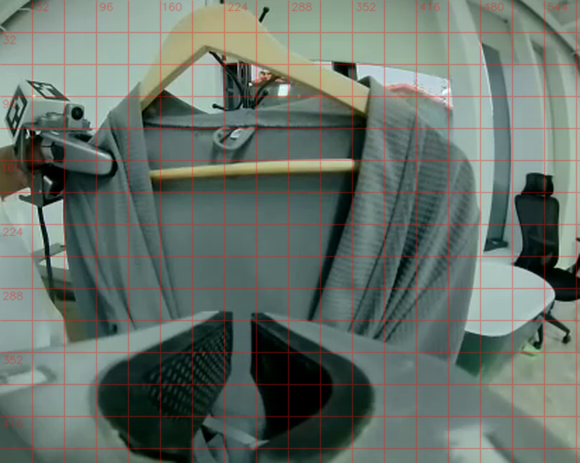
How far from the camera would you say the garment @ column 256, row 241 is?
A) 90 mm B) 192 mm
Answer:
B
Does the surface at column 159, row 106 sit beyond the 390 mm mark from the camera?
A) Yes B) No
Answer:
B
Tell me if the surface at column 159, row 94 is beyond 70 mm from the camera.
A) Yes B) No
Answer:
A
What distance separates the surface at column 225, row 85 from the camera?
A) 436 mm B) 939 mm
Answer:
B
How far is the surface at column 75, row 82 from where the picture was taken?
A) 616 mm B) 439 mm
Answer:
A
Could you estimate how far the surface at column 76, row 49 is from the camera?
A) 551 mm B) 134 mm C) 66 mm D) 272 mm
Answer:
A
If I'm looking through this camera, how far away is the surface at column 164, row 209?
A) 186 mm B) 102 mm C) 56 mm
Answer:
A
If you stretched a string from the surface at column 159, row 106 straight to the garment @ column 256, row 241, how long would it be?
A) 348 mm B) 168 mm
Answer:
B
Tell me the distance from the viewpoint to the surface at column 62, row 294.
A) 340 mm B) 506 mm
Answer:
B
